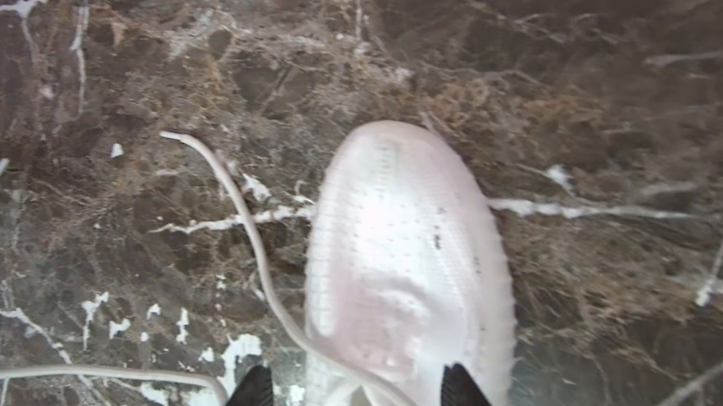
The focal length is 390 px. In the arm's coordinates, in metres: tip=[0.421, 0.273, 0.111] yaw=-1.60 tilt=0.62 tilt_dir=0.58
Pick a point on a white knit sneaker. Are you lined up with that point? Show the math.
White knit sneaker: pixel (408, 274)
Spot straight below the gripper: (413, 305)
Offset right in the picture: about -0.002 m
Offset up in the picture: about 0.011 m
Picture right, in the arm's axes = (cos(yaw), sin(yaw)) = (cos(-1.60), sin(-1.60)) = (-0.029, -1.000)
Picture up, in the arm's axes = (-sin(yaw), cos(yaw)) = (1.000, -0.029)
Move = offset right * picture right + offset up * picture up = -0.002 * (-0.029, -1.000) + 0.011 * (1.000, -0.029) = (0.011, 0.002) m
Target = tip + move = (0.421, 0.273) + (0.011, 0.002) = (0.432, 0.275) m
Distance to move = sqrt(0.011^2 + 0.002^2) = 0.011 m
Lined up (within 0.02 m)? 0.011 < 0.02, so yes
